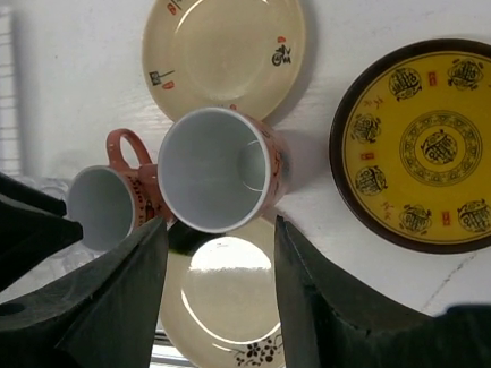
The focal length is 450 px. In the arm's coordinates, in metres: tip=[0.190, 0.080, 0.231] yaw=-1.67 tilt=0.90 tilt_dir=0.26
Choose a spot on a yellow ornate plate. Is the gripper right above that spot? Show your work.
Yellow ornate plate: pixel (446, 142)
Where the gripper would land: (341, 185)
Error right in the image ≈ 0.072 m
Error up in the image ≈ 0.033 m
Image right, in the arm's axes = (cos(yaw), sin(yaw)) = (cos(-1.67), sin(-1.67)) = (-0.099, -0.995)
Image up, in the arm's axes = (-sin(yaw), cos(yaw)) = (0.995, -0.099)
Move = error right * image right + error up * image up = 0.072 * (-0.099, -0.995) + 0.033 * (0.995, -0.099) = (0.026, -0.075) m
Target = tip + move = (0.190, 0.080) + (0.026, -0.075) = (0.216, 0.005) m
Length of the move = sqrt(0.026^2 + (-0.075)^2) = 0.079 m
Lined up (within 0.02 m)? 0.079 >= 0.02, so no
